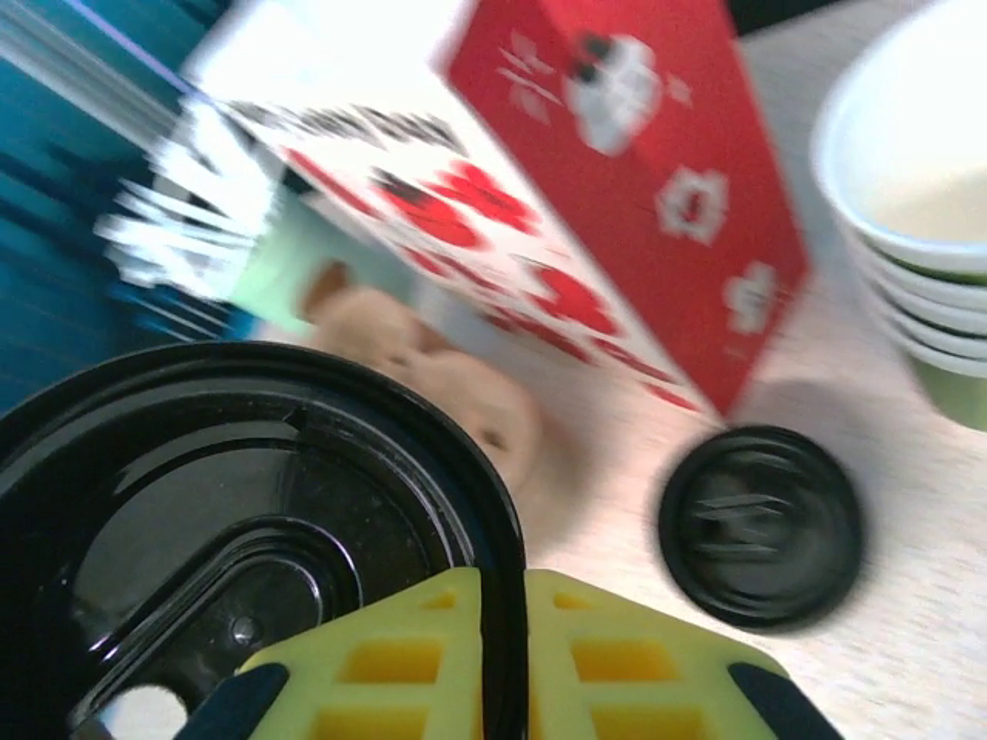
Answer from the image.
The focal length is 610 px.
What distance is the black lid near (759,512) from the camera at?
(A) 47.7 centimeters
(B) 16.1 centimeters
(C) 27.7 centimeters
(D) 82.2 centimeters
C
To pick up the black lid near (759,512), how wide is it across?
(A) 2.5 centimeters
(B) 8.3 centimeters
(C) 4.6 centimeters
B
